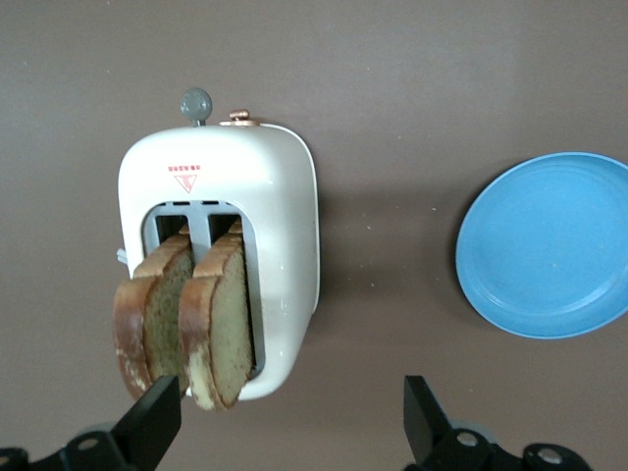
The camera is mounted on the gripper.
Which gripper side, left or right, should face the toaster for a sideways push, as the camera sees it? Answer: left
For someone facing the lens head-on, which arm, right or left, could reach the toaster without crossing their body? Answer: right
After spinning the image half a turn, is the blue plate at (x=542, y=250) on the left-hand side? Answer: yes
